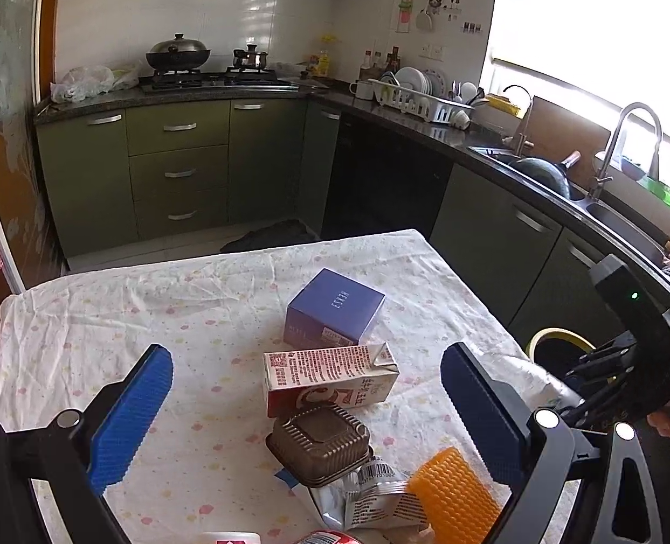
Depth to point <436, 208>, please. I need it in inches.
42.5in
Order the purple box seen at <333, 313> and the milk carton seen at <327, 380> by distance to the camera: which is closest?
the milk carton
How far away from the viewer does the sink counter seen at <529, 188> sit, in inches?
30.9in
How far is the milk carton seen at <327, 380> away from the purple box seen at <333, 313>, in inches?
3.2in
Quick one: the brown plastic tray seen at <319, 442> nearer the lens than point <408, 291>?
yes
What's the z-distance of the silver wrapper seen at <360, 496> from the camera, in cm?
20.6cm
